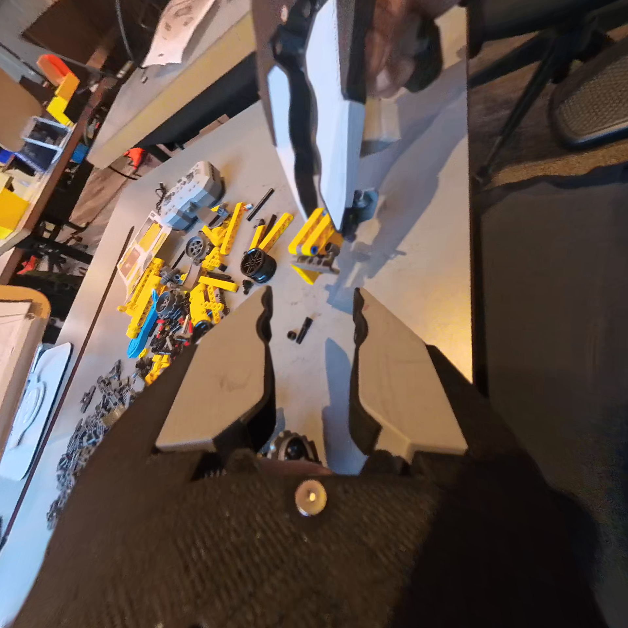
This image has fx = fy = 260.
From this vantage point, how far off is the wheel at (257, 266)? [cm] 25.2 centimeters
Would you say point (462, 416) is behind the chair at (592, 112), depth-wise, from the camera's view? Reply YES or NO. NO
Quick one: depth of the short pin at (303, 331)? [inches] 8.5 inches
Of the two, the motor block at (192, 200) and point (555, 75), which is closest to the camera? The motor block at (192, 200)
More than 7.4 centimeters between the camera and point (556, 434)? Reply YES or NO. YES
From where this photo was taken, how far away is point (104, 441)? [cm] 6.3 centimeters
